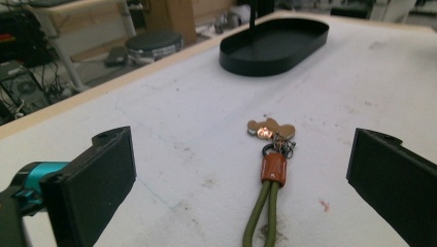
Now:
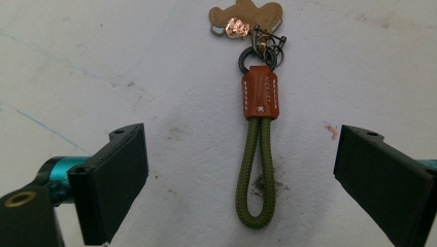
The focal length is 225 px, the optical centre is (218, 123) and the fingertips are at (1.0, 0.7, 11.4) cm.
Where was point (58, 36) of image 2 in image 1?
[150, 116]
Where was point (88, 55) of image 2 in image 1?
[165, 128]
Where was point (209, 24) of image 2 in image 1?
[247, 127]
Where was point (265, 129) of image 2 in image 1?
[274, 189]
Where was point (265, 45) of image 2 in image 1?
[281, 144]
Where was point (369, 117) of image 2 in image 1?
[354, 202]
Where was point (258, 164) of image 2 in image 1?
[265, 215]
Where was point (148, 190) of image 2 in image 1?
[177, 217]
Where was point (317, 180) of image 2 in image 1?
[312, 238]
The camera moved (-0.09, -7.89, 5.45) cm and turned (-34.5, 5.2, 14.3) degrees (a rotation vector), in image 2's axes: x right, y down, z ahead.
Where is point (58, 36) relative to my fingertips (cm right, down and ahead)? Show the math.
In image 1: (150, 116)
Lens distortion: small
With the camera's turn undone = (150, 116) rotated by (34.5, -5.2, -14.3) degrees = (90, -16)
Shift in y = -16 − 36 = -52 px
Pixels from centre = -16 − 123 = -139 px
Depth = (focal length × move down − pixels from centre × move ahead) ÷ shift = (225 × (-7.89) − (-139) × 5.45) ÷ (-52) = (-1775.25 − (-757.55)) ÷ (-52) = -1017.7 ÷ (-52) = 19.6 cm
Right of the camera ≈ -14.2 cm
Down from the camera ≈ -7.7 cm
Offset = (right, down, depth) − fingertips = (-14.2, -7.7, 19.6) − (1.0, 0.7, 11.4) = (-15.2, -8.4, 8.2) cm
Would closing now pinch that exact spot? no
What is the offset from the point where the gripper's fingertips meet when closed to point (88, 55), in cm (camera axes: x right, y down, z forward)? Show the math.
In image 1: (165, 128)
Lens distortion: small
With the camera's turn undone = (165, 128) rotated by (34.5, -5.2, -14.3) degrees = (115, -4)
Shift in y = -4 − 55 = -59 px
Pixels from centre = -4 − 123 = -127 px
Depth = (focal length × move down − pixels from centre × move ahead) ÷ shift = (225 × (-7.89) − (-127) × 5.45) ÷ (-59) = (-1775.25 − (-692.15)) ÷ (-59) = -1083.1 ÷ (-59) = 18.4 cm
Right of the camera ≈ -10.8 cm
Down from the camera ≈ -5.7 cm
Offset = (right, down, depth) − fingertips = (-10.8, -5.7, 18.4) − (1.0, 0.7, 11.4) = (-11.8, -6.4, 7.0) cm
Would closing now pinch that exact spot? no
